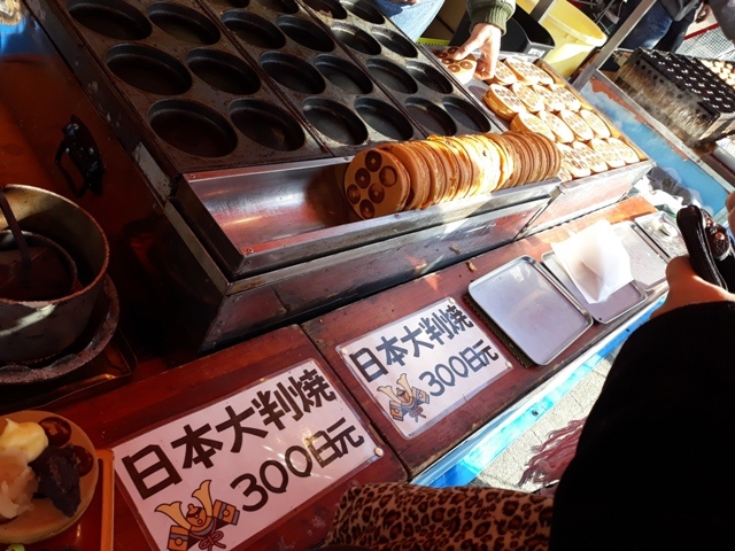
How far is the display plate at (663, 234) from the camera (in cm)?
166.4
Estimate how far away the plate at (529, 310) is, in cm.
108.7
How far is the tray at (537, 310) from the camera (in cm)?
108.7
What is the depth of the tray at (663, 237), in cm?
166.4
